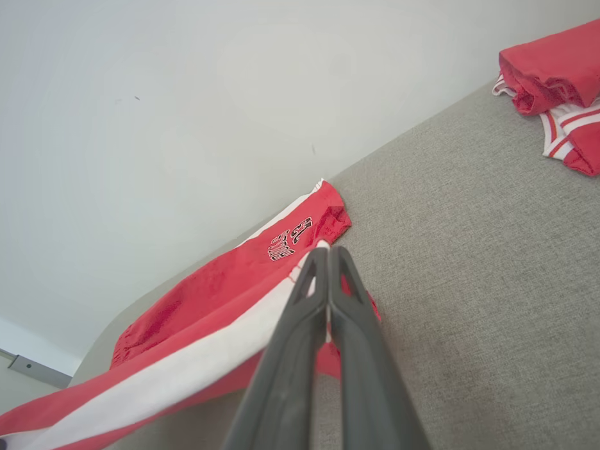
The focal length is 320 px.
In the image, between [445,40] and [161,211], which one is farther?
[161,211]

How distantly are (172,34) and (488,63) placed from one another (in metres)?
0.492

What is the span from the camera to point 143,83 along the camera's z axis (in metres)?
0.565

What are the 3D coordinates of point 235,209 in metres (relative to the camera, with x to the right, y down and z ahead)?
(-0.133, -0.032, 0.687)

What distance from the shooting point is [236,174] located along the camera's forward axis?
0.642 meters

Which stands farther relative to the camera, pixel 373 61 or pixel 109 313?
pixel 109 313

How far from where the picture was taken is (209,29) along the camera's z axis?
507mm

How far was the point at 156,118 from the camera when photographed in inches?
23.52

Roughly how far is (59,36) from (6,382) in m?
1.045

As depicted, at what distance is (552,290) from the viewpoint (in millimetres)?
151

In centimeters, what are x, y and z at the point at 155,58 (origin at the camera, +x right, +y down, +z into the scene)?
(-22.6, -26.2, 54.1)

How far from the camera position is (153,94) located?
0.574 metres

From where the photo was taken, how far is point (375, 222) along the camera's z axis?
0.287 metres

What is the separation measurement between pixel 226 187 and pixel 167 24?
0.903ft

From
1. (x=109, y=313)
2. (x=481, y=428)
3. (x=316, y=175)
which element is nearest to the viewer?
(x=481, y=428)

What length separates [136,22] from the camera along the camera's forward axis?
51.5 cm

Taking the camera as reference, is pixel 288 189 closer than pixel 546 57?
No

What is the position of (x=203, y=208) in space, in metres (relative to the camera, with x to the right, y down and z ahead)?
(-0.200, -0.033, 0.695)

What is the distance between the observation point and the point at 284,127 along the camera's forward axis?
22.81 inches

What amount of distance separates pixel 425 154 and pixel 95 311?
3.169 feet

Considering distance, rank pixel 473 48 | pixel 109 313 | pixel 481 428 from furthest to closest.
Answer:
pixel 109 313 → pixel 473 48 → pixel 481 428

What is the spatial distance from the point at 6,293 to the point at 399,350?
3.698ft
